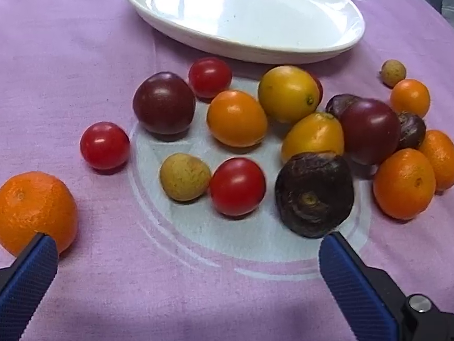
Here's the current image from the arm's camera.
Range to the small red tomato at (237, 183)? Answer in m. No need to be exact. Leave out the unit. 0.16
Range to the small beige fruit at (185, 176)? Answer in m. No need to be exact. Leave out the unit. 0.16
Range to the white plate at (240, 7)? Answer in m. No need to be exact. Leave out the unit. 0.32
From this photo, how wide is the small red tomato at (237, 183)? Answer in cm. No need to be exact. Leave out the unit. 3
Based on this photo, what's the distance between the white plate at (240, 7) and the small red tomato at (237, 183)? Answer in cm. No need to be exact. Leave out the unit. 24
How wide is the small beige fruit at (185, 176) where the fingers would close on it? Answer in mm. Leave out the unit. 26
